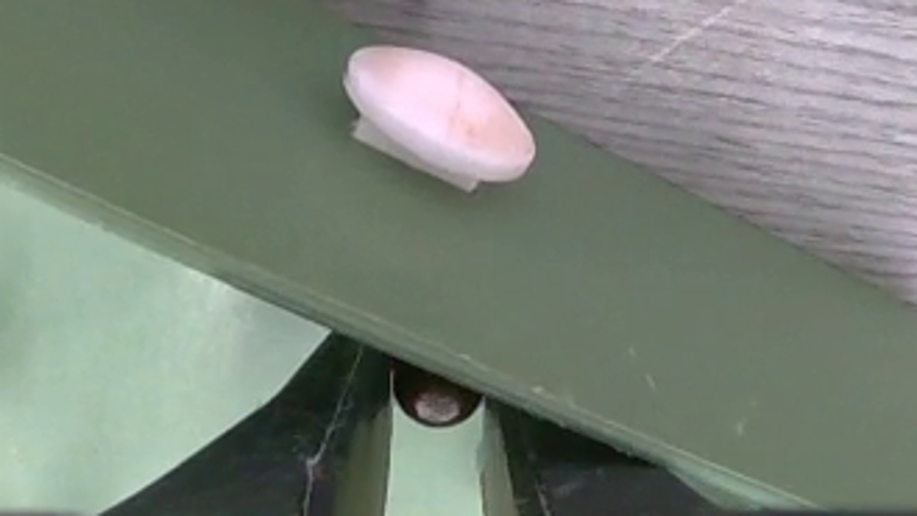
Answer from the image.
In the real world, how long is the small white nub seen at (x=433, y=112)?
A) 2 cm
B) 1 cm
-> A
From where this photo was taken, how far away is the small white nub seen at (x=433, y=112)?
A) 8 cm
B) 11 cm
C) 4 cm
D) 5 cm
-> B
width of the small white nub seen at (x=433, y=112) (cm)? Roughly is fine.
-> 1 cm
